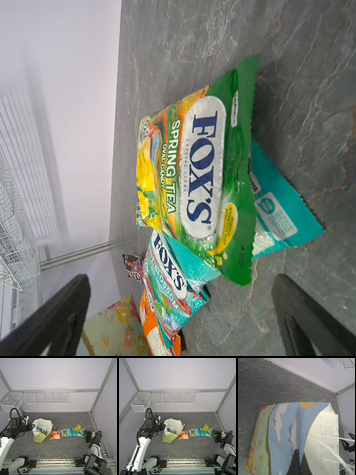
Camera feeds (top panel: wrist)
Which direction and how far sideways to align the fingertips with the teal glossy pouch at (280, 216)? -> 6.7cm to the right
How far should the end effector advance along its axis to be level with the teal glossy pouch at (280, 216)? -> 4.6cm
